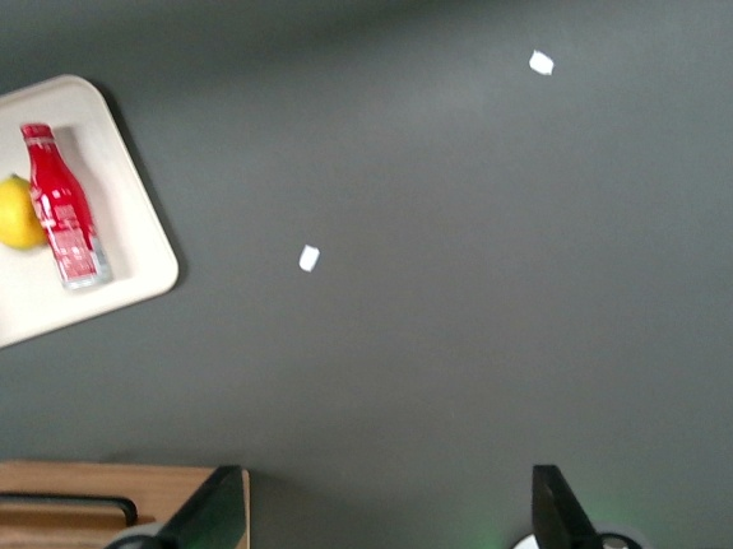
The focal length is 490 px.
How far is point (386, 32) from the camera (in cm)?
58.8
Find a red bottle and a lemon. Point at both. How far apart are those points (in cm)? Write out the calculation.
Red bottle: at (58, 196), depth ≈ 56.0 cm
Lemon: at (21, 232), depth ≈ 56.7 cm
Gap across the image ≈ 6.3 cm
Depth gap = 56.7 - 56.0 = 0.7 cm
Distance = √(gap across the image² + depth gap²) = √(6.3² + 0.7²) = 6.3 cm
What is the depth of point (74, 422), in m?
0.657
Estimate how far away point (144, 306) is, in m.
0.633
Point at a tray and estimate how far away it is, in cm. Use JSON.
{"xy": [35, 305], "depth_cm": 62.7}
